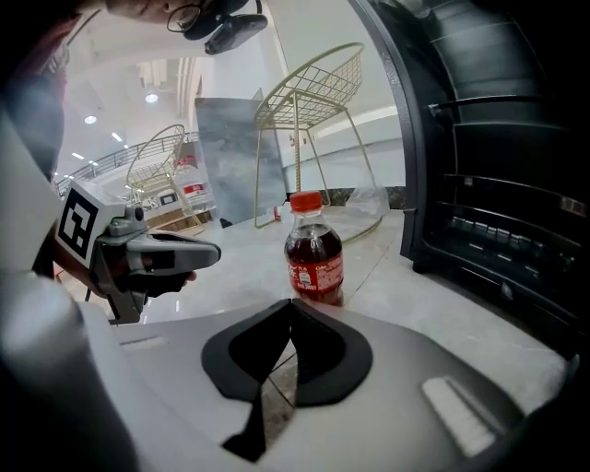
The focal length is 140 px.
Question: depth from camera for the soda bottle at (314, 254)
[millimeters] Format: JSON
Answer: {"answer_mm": 114}

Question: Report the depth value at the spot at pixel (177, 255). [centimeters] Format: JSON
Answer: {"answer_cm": 11.9}

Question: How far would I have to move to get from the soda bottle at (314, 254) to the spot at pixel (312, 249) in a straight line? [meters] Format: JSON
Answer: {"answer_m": 0.005}

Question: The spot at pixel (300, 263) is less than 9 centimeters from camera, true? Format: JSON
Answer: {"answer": false}

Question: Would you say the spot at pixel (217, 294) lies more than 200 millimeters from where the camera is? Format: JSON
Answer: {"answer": true}

